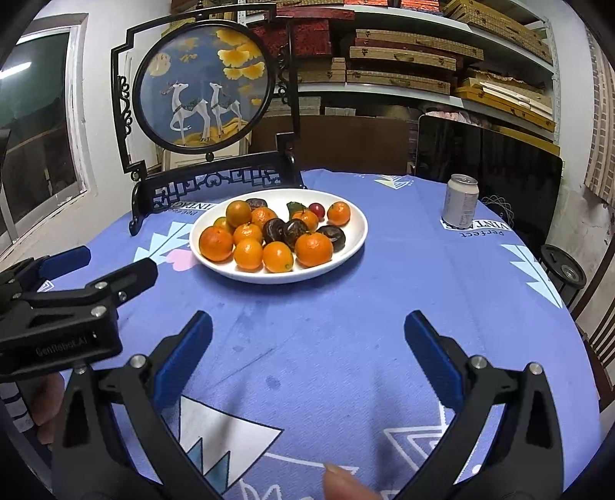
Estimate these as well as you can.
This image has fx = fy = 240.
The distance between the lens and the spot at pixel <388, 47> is 792 mm.
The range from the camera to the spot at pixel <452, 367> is 66 mm.
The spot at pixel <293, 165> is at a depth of 487 mm.
